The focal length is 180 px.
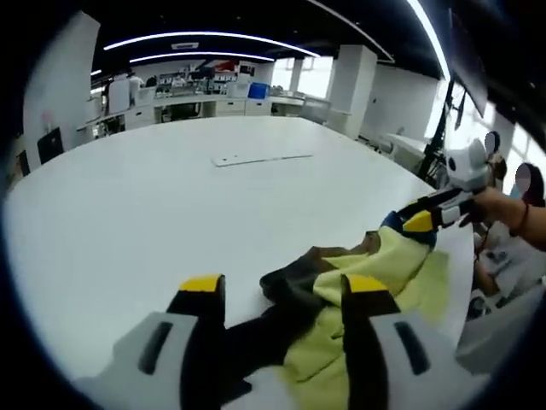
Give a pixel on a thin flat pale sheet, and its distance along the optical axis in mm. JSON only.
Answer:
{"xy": [259, 159], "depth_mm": 458}

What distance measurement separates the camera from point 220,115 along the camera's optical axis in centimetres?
202.7

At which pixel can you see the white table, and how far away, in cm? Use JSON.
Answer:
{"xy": [171, 196], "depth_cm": 28.4}

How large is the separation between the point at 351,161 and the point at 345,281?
1.792 ft

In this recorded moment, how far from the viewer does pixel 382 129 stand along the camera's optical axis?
13.507 feet

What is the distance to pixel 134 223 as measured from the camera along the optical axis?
0.702 feet

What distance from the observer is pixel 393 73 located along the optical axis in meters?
3.263

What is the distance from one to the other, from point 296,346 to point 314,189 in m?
0.303

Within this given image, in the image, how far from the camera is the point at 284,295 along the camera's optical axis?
0.135m

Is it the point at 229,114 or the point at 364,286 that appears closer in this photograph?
the point at 364,286

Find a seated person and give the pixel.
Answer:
(512, 239)

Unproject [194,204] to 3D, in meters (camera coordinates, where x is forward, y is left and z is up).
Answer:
(0.279, 0.145, -0.005)

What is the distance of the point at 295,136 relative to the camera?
71.0cm

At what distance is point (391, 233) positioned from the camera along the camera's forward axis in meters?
0.223

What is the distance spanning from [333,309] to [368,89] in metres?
5.093

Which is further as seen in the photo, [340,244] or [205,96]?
[205,96]

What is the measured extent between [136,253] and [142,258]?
0.016m

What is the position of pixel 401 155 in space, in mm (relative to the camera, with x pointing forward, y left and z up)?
(2026, -1647, 628)

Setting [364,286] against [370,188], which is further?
[370,188]

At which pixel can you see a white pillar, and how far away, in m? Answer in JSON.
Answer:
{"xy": [350, 86], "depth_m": 3.507}

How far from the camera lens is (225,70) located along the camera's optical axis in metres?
4.998
